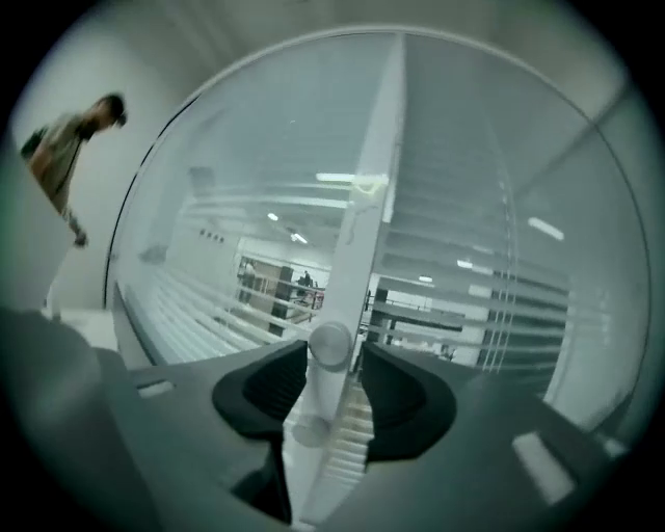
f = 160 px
From the spot at (350, 258) to the round silver knob located at (328, 342) it is 0.067 m.
The spot at (335, 164) and the round silver knob located at (328, 342) differ in depth, and the closer of them is the round silver knob located at (328, 342).
The distance between the lens and the spot at (364, 201) is 0.131 m.
In camera coordinates, the spot at (433, 304) has a depth of 0.118 m.
The range from the camera to the spot at (350, 258) is 0.125 m.
The spot at (459, 182) appears at a camera distance of 0.121 m.
The depth of the spot at (419, 137) is 0.139 m.
